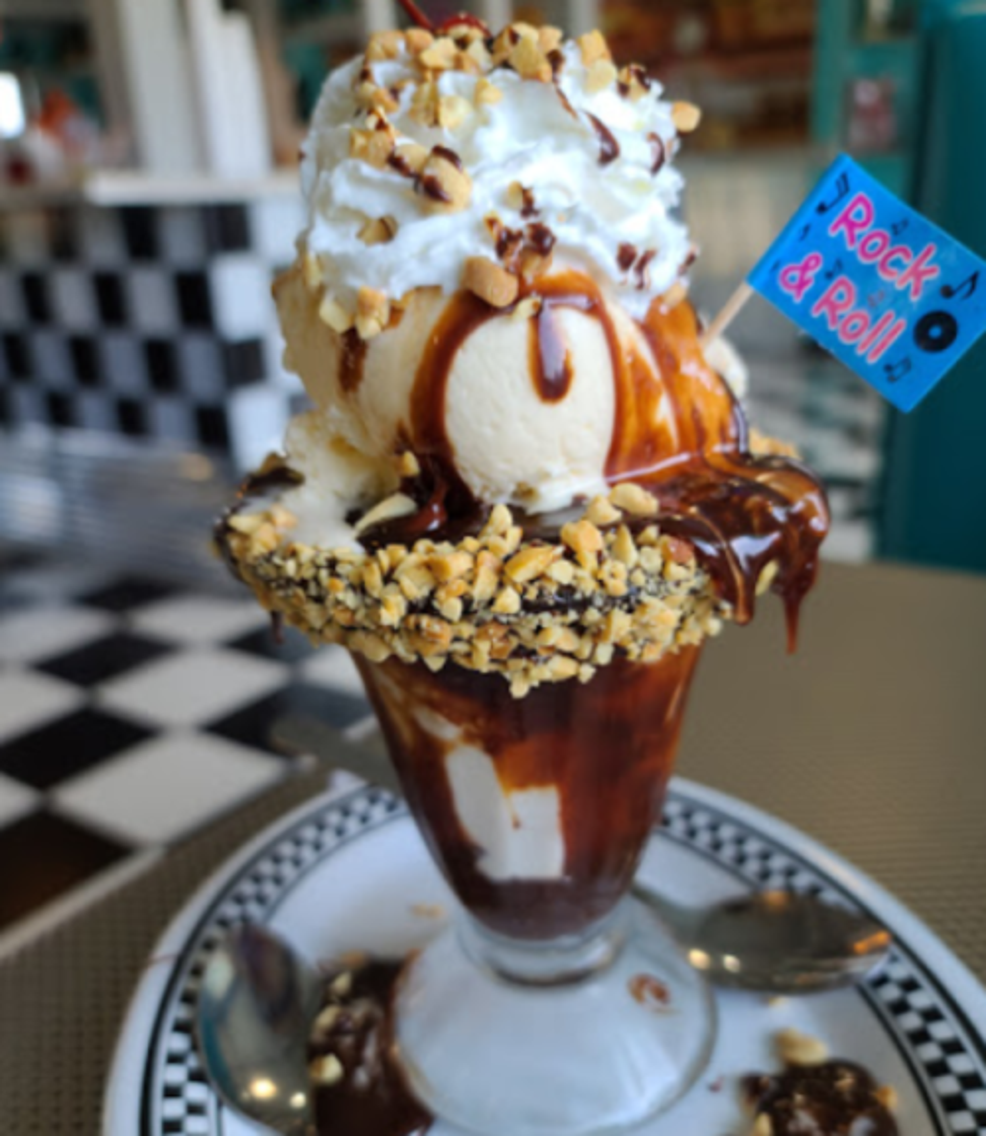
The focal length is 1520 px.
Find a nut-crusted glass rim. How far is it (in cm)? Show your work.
Location: (490, 590)
Endpoints: (241, 578), (726, 610)
Size in the image = √((726 − 241)² + (610 − 578)²) = 486 px
Actual size ≈ 9.5 cm
Depth = focal length × actual size ÷ size in the image = 1520 × 9.5 ÷ 486 = 29.7 cm
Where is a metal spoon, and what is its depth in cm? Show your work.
Location: (706, 935)
Endpoints: (275, 728), (872, 971)
Size in the image = √((872 − 275)² + (971 − 728)²) = 645 px
Actual size ≈ 16.0 cm
Depth = focal length × actual size ÷ size in the image = 1520 × 16.0 ÷ 645 = 37.7 cm
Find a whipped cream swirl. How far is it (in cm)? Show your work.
Location: (501, 148)
Endpoints: (304, 184), (679, 180)
Size in the image = √((679 − 304)² + (184 − 180)²) = 375 px
Actual size ≈ 7.9 cm
Depth = focal length × actual size ÷ size in the image = 1520 × 7.9 ÷ 375 = 32.0 cm
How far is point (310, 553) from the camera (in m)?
0.310
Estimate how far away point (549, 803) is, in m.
0.342
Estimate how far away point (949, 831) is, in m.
0.406
